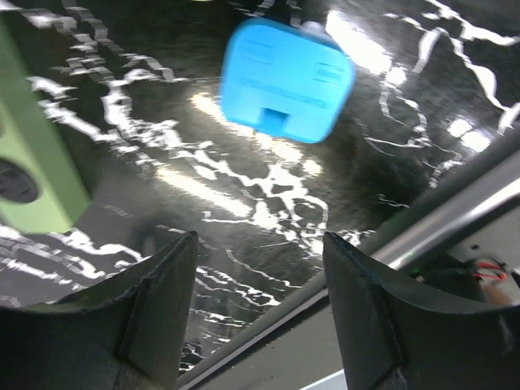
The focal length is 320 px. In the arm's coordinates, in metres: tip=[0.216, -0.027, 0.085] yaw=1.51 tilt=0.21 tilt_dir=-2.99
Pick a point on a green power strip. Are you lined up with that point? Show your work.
Green power strip: at (44, 198)
Where the gripper would land: (265, 152)
Error right in the picture ~ -0.144 m
Error up in the picture ~ -0.018 m
Picture right, in the arm's axes = (cos(yaw), sin(yaw)) = (cos(1.51), sin(1.51)) = (0.061, 0.998)
Picture up, in the arm's axes = (-sin(yaw), cos(yaw)) = (-0.998, 0.061)
Move = error right * picture right + error up * picture up = -0.144 * (0.061, 0.998) + (-0.018) * (-0.998, 0.061) = (0.009, -0.145) m
New position = tip + move = (0.216, -0.027) + (0.009, -0.145) = (0.225, -0.172) m
Length of the move = sqrt(0.009**2 + (-0.145)**2) = 0.145 m
Lined up (within 0.02 m)? 0.145 >= 0.02, so no
